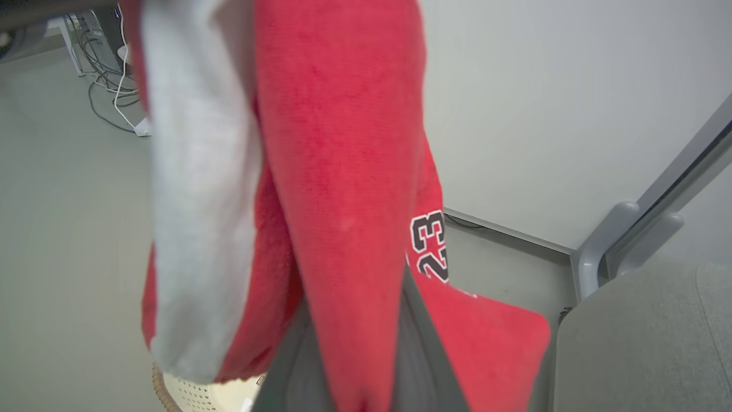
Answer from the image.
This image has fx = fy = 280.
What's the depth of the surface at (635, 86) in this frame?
40.3 centimetres
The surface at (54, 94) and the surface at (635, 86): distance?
206.1 centimetres
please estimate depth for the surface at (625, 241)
56.3 centimetres
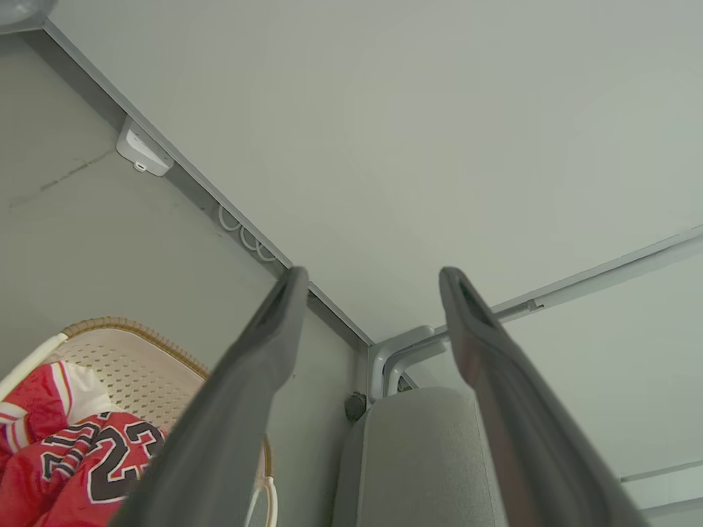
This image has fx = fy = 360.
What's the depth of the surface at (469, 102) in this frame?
55.3 centimetres
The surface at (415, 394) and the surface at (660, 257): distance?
58.8 centimetres
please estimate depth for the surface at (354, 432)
74.8 centimetres
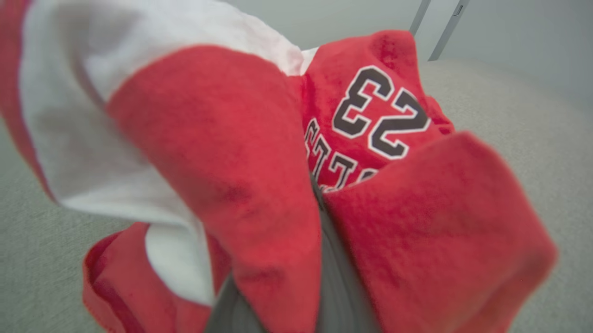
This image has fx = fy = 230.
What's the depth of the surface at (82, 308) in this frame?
10.8 centimetres
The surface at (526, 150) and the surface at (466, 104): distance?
10.7 centimetres
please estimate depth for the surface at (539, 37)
57.8 centimetres
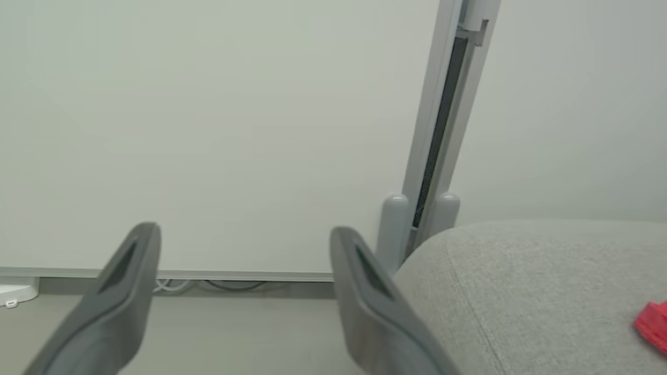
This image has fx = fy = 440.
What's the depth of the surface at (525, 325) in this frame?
32.4 centimetres
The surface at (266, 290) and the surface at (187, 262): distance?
18.2 centimetres
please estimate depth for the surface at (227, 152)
63.6 centimetres
